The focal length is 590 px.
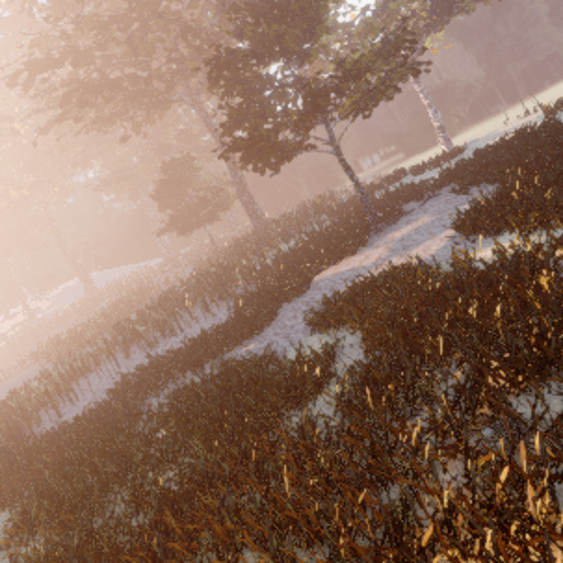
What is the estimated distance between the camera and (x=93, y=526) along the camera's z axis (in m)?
8.34

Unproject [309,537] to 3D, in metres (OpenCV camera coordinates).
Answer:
(0.18, 2.11, 5.69)

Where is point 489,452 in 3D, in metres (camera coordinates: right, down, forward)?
(1.79, 1.44, 6.05)

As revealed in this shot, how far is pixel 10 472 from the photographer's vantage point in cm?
1326

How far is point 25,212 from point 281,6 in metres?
56.5

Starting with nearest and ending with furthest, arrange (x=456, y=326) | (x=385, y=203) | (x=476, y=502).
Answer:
(x=476, y=502) < (x=456, y=326) < (x=385, y=203)

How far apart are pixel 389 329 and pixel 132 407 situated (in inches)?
272

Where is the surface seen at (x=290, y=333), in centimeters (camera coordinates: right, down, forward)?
(11, 100, 1337)

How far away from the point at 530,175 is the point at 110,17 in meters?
22.0

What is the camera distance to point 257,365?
38.3 feet

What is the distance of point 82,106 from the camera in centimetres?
2560

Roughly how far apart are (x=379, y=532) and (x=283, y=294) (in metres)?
11.3

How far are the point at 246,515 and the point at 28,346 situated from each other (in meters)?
52.8

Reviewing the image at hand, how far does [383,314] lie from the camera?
10237 mm

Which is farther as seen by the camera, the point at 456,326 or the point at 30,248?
the point at 30,248

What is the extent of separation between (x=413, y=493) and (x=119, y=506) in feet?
15.8

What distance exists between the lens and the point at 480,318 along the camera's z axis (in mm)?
7922

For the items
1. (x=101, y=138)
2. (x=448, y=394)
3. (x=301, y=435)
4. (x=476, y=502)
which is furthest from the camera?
(x=101, y=138)

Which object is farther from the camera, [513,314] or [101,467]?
[101,467]

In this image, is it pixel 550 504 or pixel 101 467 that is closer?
pixel 550 504

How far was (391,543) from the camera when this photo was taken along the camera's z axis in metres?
5.24

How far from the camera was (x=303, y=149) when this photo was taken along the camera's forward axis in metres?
20.4

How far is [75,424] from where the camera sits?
14.1 m
